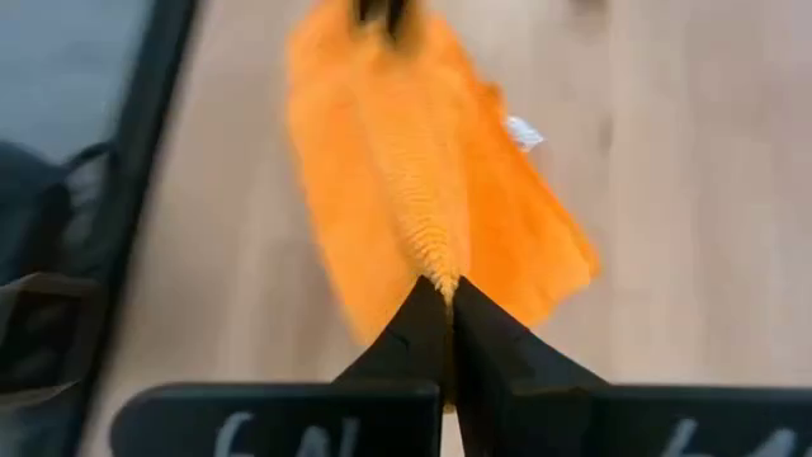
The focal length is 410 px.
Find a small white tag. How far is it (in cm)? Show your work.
Pixel: (525, 135)
Opposite edges: (507, 118), (535, 145)
Apparent size = sqrt((535 - 507)^2 + (145 - 118)^2) = 39 px
Physical size: about 2.2 cm
Distance = focal length * physical size / apparent size = 410 * 2.2 / 39 = 23.1 cm
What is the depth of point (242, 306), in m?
0.205
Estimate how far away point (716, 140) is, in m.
0.239
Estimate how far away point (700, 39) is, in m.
0.254
